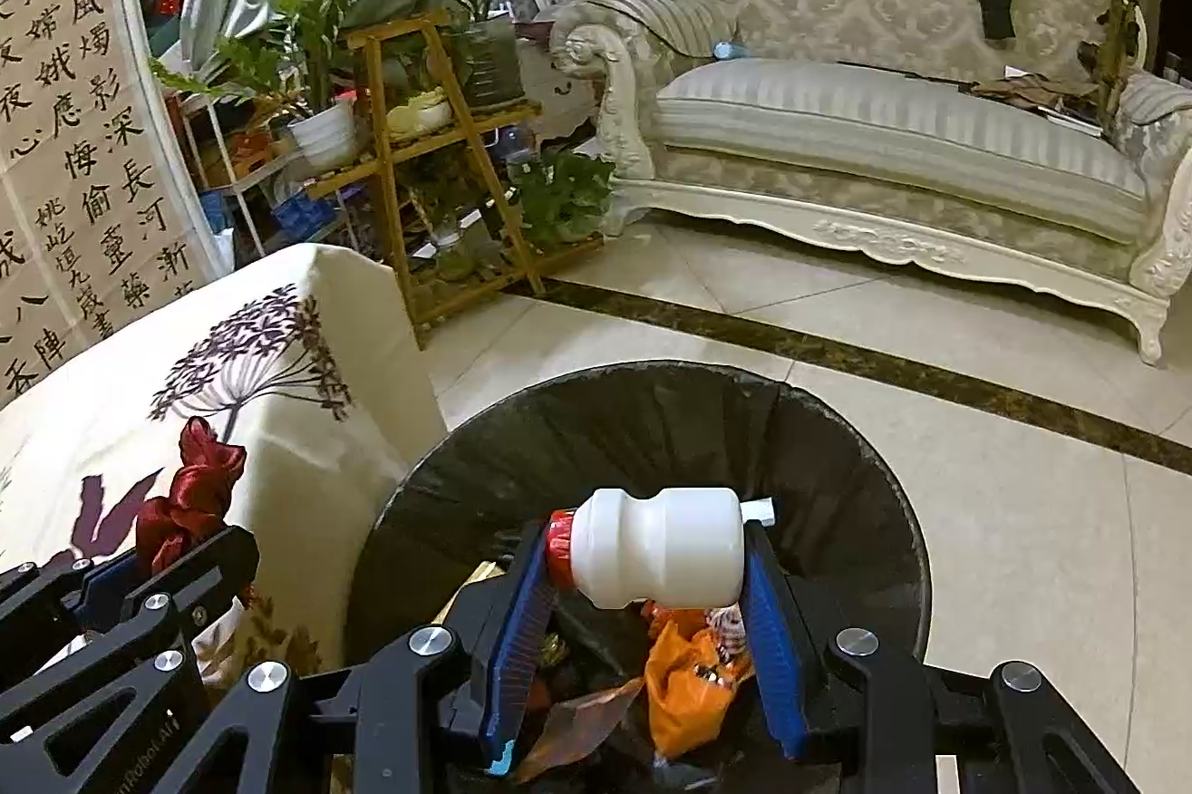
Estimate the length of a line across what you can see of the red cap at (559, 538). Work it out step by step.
Actual span ≈ 1.7 cm
Edges: (559, 510), (560, 590)
Span in the image = √((560 - 559)² + (590 - 510)²) = 80 px
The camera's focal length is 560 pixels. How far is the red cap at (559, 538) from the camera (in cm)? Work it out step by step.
Depth = focal length × actual span / span in the image = 560 × 1.7 / 80 = 11.9 cm
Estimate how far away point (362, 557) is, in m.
0.248
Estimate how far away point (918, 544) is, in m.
0.218
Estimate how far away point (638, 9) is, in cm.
120.4
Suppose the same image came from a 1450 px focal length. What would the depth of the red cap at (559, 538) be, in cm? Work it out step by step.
Depth = focal length × actual span / span in the image = 1450 × 1.7 / 80 = 30.8 cm
